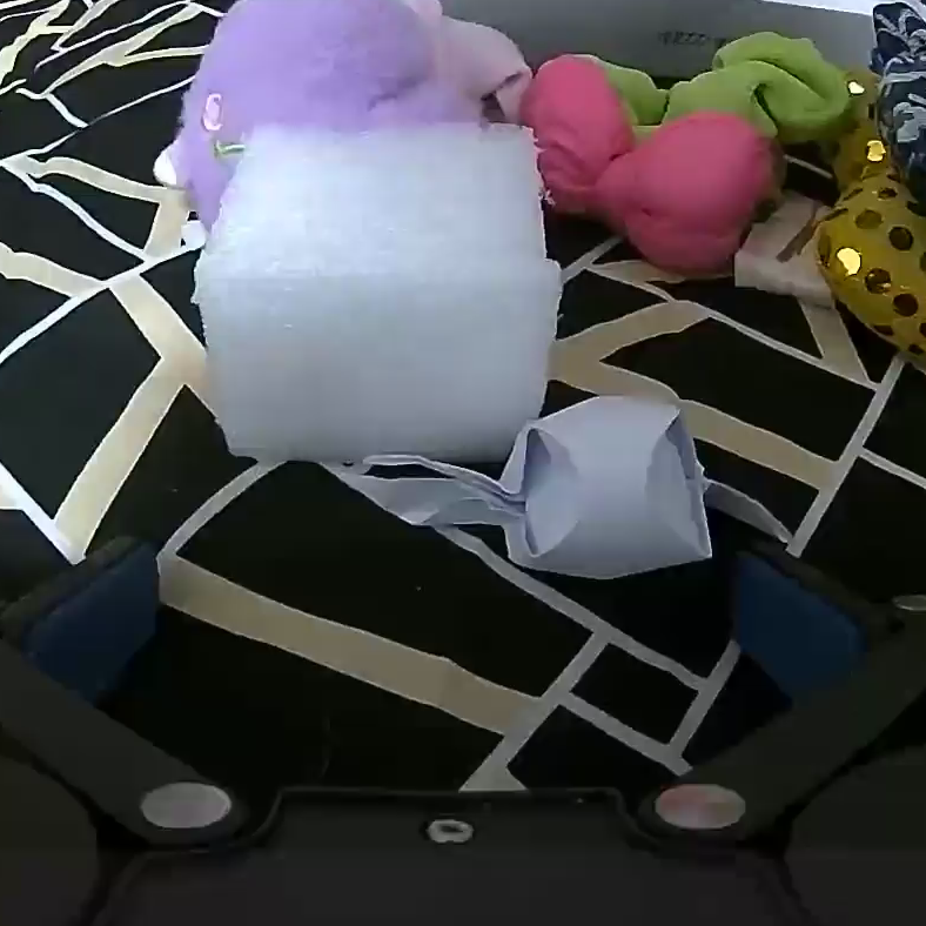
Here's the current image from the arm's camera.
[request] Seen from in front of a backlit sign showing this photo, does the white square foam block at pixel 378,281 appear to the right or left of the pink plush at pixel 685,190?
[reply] left
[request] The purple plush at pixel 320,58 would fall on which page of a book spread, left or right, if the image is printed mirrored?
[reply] right
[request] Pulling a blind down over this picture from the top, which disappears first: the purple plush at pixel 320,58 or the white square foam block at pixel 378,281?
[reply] the purple plush
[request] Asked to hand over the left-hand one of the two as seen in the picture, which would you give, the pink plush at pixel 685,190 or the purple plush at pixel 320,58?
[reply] the purple plush
